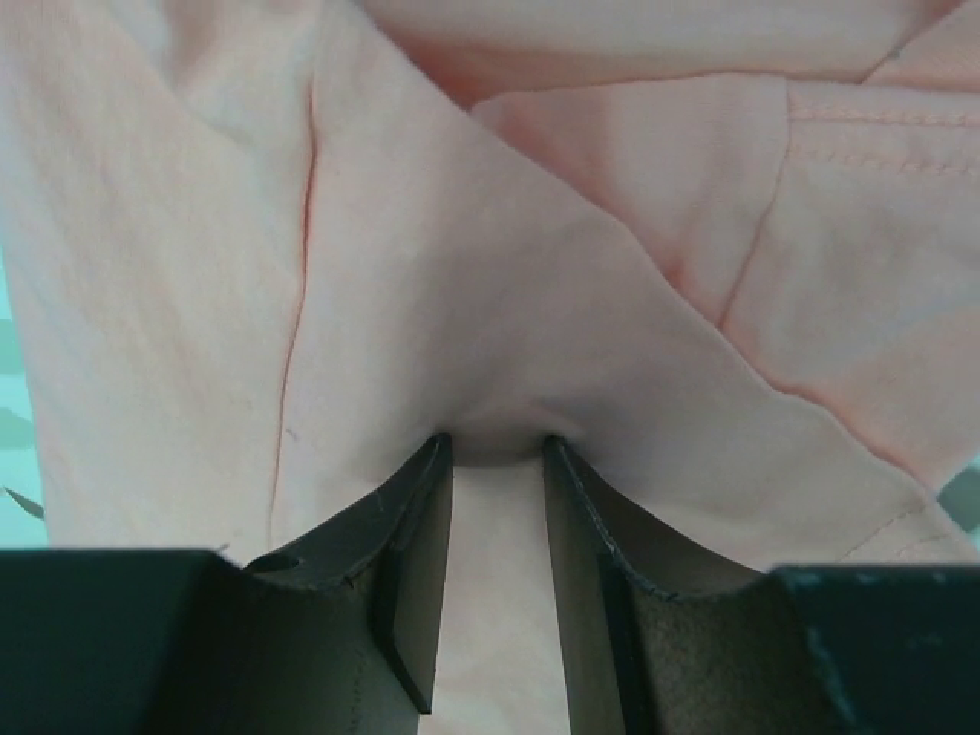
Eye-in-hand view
The horizontal offset in the image from the tool tip to the cloth at pixel <317, 233> is 1.7 inches left.
The fingertips would come level with the cloth at pixel <317, 233> after a forward move of 1.4 inches.
